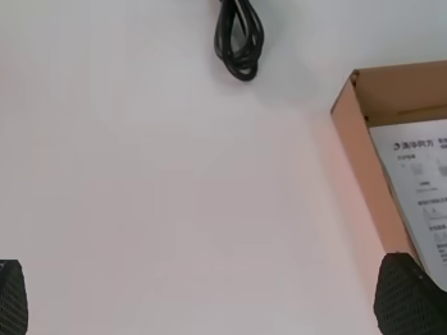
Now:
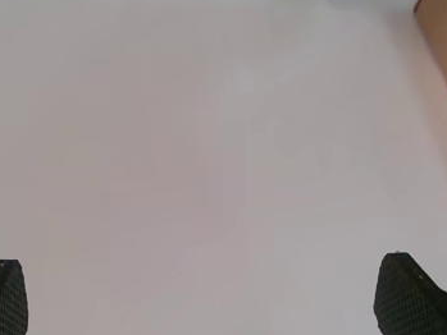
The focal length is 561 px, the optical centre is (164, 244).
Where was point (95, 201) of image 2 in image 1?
[34, 270]
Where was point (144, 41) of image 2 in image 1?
[90, 124]
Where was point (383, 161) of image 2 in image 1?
[296, 245]
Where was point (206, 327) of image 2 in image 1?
out of view
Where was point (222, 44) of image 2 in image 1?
[160, 131]
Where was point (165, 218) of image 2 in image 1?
[98, 288]
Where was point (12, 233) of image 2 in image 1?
out of view
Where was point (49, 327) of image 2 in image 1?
out of view
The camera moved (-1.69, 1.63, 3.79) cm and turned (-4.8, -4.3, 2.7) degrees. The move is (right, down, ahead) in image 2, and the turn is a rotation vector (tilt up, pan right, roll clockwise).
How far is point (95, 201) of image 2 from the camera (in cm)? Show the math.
In image 1: (34, 270)
Lens distortion: small
Without the rotation = (34, 270) rotated by (4.8, 4.3, -2.7) degrees = (78, 228)
Disparity in y = 228 - 201 = 27 px
Pixels from centre = 228 - 244 = -16 px
Depth = (focal length · move down - pixels from centre · move ahead) / disparity = (561 · 1.63 - (-16) · 3.79) / 27 = (914.43 - (-60.64)) / 27 = 975.07 / 27 = 36.1 cm
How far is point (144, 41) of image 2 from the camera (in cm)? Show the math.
In image 1: (90, 124)
Lens distortion: small
Without the rotation = (90, 124) rotated by (4.8, 4.3, -2.7) degrees = (125, 78)
Disparity in y = 78 - 41 = 37 px
Pixels from centre = 78 - 244 = -166 px
Depth = (focal length · move down - pixels from centre · move ahead) / disparity = (561 · 1.63 - (-166) · 3.79) / 37 = (914.43 - (-629.14)) / 37 = 1543.57 / 37 = 41.7 cm
